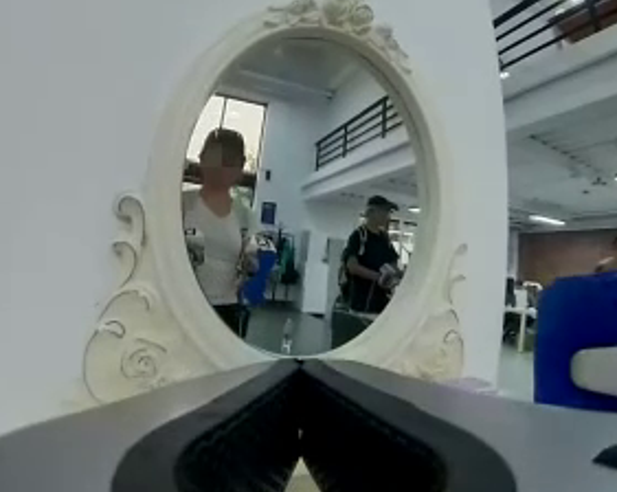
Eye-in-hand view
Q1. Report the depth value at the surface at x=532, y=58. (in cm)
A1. 246.7 centimetres.

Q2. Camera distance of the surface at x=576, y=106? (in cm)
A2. 202.6 centimetres.

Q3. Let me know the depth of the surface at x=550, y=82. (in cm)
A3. 215.9 centimetres.

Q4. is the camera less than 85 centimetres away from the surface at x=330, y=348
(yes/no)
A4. Yes.

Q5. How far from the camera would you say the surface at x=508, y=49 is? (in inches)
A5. 102.4 inches.

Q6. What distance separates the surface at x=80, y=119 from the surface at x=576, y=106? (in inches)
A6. 120.0 inches.

